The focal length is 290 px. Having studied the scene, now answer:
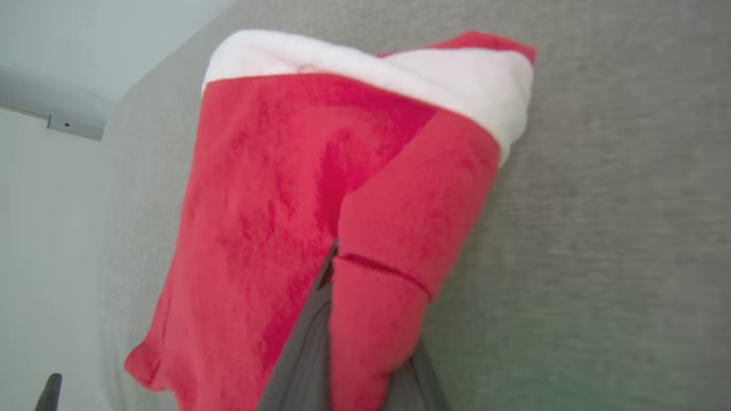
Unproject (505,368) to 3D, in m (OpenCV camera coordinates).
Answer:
(0.046, 0.053, 0.094)

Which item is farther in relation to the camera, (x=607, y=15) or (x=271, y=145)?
(x=271, y=145)

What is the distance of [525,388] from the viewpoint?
0.297 ft

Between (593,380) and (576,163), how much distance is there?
65 millimetres

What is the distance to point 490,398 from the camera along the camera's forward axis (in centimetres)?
9.5

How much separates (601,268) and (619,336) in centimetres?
1.9

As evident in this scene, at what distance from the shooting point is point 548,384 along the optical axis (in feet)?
0.29

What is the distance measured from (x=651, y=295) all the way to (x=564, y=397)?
0.04m

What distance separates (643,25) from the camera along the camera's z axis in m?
0.09

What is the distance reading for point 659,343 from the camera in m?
0.08

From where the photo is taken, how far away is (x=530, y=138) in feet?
0.33

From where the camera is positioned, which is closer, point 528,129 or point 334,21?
point 528,129

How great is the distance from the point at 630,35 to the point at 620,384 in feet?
0.35

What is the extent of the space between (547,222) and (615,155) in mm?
28

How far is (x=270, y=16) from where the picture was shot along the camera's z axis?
0.710ft

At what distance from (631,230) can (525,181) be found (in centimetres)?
3.2

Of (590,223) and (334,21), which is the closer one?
(590,223)

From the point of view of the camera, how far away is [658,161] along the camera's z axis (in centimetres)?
8.2

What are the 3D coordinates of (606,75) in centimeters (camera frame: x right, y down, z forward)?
(7.9, -4.2, 9.2)

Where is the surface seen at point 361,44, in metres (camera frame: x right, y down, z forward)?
(-0.002, -0.088, 0.157)

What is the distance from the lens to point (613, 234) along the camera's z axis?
85mm
